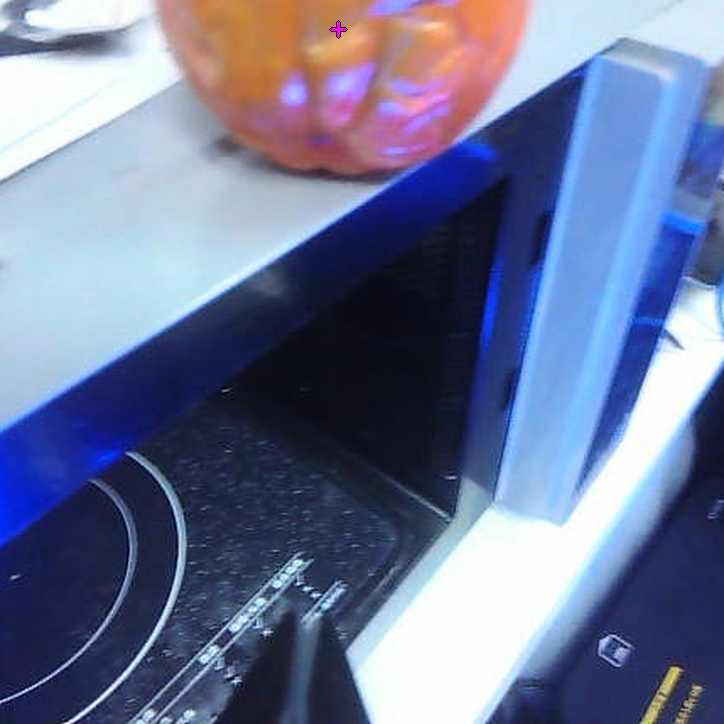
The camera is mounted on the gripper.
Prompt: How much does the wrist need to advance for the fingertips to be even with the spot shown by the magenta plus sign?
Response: 72 mm

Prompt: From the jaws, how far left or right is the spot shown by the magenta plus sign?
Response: right 1 mm

